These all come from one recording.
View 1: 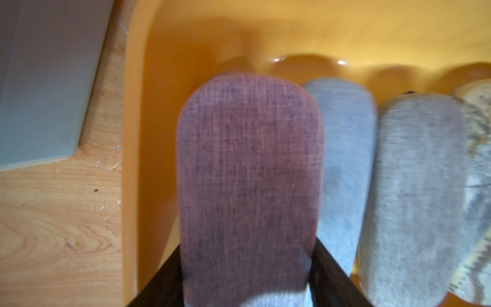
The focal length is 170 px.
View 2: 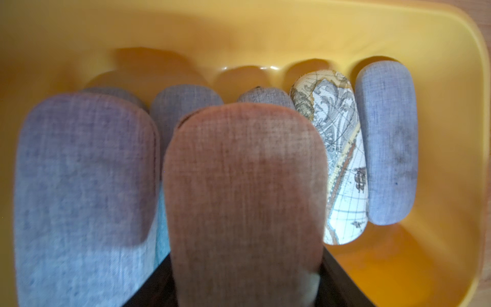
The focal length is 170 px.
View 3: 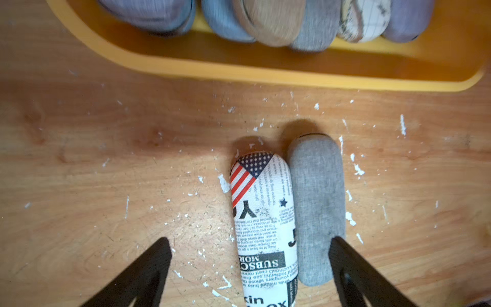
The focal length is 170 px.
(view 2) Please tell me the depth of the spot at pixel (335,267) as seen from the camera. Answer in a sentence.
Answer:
The camera sees the spot at pixel (335,267) at a depth of 70 mm.
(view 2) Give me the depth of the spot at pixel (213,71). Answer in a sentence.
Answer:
The spot at pixel (213,71) lies at roughly 158 mm from the camera.
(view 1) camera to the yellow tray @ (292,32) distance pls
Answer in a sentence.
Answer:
The distance from the camera to the yellow tray @ (292,32) is 108 mm.
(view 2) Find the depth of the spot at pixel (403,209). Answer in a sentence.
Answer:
In camera coordinates, the spot at pixel (403,209) has a depth of 173 mm.
